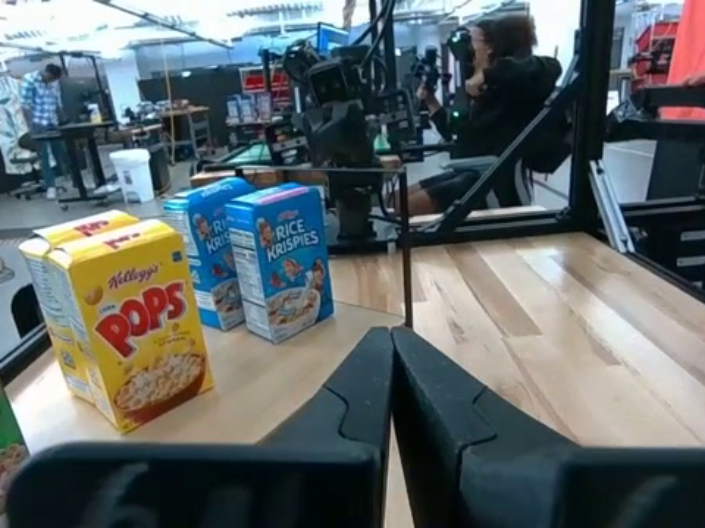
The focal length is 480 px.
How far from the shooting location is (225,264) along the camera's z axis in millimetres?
437

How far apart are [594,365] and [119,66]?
5598mm

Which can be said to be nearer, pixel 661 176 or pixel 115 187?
pixel 661 176

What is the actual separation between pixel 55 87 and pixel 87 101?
30.2cm

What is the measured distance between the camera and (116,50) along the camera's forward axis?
189.55 inches

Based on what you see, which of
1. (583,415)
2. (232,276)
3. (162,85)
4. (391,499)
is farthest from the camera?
(162,85)

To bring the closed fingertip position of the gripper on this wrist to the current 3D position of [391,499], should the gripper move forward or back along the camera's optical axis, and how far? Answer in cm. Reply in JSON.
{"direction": "forward", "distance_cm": 19.4}

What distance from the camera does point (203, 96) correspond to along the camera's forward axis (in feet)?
16.29

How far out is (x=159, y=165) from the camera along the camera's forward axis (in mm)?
5189

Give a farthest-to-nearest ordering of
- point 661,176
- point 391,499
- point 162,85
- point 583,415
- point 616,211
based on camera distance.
point 162,85, point 661,176, point 616,211, point 583,415, point 391,499

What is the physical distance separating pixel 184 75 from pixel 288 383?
17.130 feet

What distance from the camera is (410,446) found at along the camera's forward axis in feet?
0.28

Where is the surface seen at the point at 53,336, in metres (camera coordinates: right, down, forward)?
(-0.215, 0.052, 0.338)

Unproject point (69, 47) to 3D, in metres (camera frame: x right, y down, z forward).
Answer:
(-2.834, -2.170, 4.724)

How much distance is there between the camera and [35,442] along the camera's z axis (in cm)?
31.7

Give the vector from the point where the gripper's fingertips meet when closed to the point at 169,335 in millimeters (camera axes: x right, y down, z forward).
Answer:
(-136, 29, 217)

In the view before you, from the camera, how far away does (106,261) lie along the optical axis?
0.954ft

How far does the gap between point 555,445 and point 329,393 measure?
0.104ft

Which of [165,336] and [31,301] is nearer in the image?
[165,336]

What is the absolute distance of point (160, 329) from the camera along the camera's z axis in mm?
322

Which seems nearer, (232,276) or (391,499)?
(391,499)

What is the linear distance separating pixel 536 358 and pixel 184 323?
0.31 metres

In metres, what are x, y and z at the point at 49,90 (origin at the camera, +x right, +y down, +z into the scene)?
(-3.023, -1.734, 4.696)

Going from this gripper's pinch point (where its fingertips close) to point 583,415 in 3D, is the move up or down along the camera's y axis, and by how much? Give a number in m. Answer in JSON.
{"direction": "down", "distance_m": 0.096}

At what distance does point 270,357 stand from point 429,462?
1.105 ft

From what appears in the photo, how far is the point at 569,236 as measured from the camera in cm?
74.0

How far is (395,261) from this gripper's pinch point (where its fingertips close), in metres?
0.60
